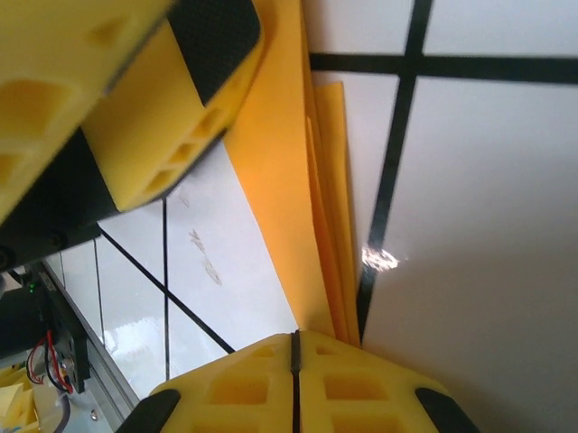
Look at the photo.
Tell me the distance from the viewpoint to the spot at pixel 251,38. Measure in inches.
Approx. 3.1in.
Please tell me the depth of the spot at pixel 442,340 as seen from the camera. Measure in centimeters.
Approx. 7.2cm.
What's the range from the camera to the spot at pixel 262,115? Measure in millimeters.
Approx. 93mm.
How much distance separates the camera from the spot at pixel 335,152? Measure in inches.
Approx. 3.2in.
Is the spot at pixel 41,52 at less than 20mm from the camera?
Nope.
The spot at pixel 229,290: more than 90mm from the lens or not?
Yep.
